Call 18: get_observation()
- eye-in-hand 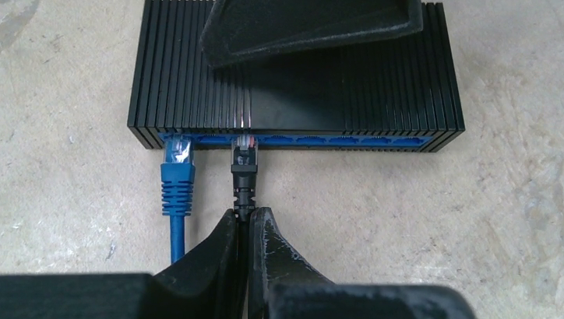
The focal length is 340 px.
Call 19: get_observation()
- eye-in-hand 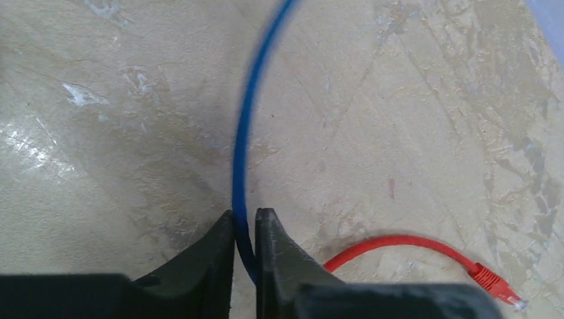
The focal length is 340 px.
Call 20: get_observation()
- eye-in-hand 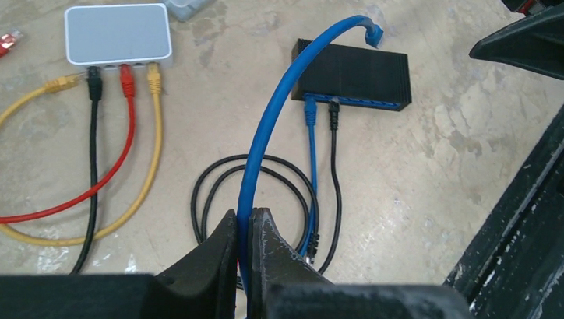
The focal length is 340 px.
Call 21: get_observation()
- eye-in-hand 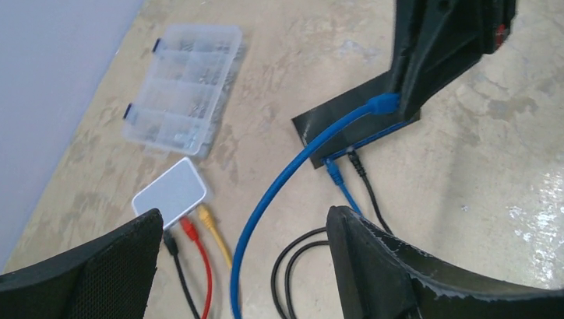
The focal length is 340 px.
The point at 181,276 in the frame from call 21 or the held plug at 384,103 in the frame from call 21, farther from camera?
the point at 181,276 in the frame from call 21
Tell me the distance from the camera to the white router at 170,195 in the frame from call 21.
about 44.4 centimetres
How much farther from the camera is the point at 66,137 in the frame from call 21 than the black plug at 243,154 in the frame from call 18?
42.1 centimetres
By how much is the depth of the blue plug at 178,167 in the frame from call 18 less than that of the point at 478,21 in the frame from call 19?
9.4 centimetres
